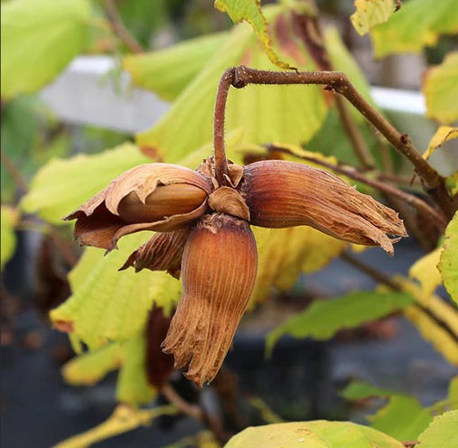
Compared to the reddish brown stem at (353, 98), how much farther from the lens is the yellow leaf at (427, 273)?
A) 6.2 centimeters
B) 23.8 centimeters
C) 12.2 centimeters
A
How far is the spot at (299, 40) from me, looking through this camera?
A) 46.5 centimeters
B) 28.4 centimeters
A
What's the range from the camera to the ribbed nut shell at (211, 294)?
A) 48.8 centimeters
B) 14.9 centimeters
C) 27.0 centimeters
C
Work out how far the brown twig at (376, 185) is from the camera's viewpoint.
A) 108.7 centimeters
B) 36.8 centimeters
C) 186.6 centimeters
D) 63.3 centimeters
B
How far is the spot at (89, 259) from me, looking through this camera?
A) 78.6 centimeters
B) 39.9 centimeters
B
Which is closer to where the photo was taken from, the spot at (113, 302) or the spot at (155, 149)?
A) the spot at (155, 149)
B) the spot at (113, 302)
B
